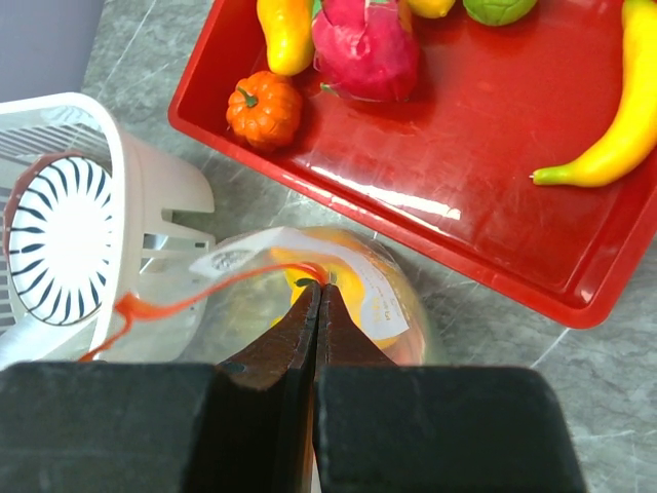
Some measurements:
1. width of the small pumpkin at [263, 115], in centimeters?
~7.9 centimeters
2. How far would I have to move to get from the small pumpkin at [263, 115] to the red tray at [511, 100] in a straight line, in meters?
~0.237 meters
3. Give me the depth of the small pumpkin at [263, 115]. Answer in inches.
~16.0 inches
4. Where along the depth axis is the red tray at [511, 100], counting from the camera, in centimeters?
~36.6 centimeters
